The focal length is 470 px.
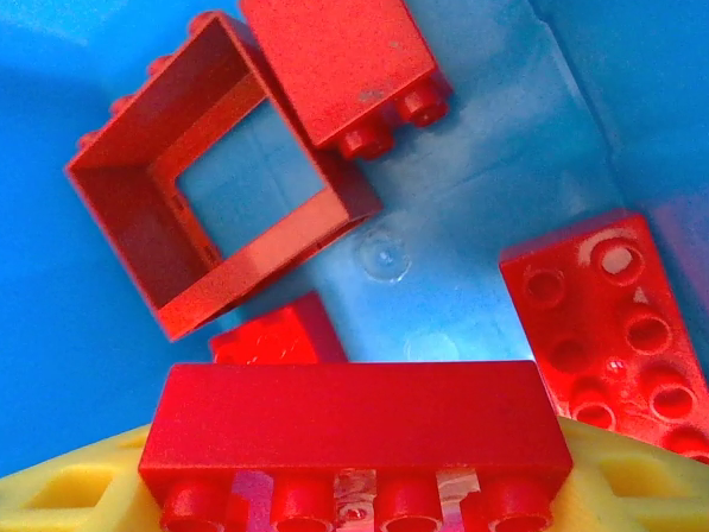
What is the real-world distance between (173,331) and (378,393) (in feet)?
0.277

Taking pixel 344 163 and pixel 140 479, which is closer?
pixel 140 479

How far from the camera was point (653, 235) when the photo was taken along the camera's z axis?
0.107 meters

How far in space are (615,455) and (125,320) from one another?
135 millimetres

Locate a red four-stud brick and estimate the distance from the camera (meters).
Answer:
[358,417], 0.066 meters

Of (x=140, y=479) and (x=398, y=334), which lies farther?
(x=398, y=334)

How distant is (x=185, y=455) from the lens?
2.46 inches

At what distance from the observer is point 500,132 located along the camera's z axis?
0.122 m

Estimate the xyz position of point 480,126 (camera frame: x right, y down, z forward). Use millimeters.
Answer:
(33, -37, 123)

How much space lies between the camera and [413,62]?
0.335 feet

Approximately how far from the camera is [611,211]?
0.384 feet

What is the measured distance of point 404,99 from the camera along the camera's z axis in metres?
0.108

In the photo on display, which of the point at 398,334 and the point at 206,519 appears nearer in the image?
the point at 206,519

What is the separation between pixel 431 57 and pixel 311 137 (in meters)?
0.032

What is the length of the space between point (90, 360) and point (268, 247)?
0.065 meters

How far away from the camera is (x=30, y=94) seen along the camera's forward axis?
0.464ft

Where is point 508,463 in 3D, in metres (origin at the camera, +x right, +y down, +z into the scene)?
(0.021, 0.026, 0.062)

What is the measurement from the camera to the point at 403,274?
138 millimetres
